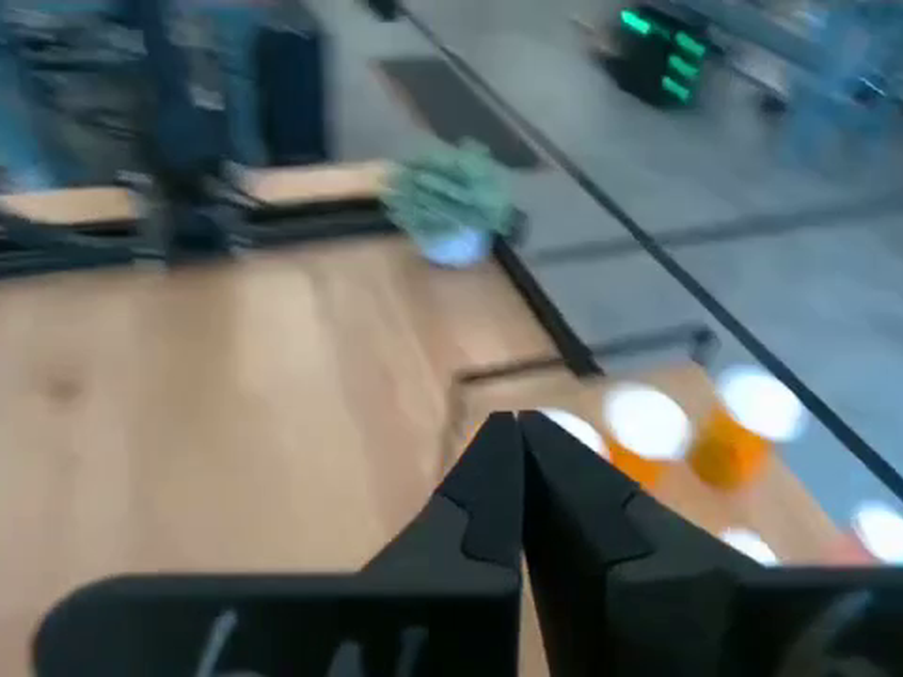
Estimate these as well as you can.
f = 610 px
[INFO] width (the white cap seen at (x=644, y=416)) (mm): 47
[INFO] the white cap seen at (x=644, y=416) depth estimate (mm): 340
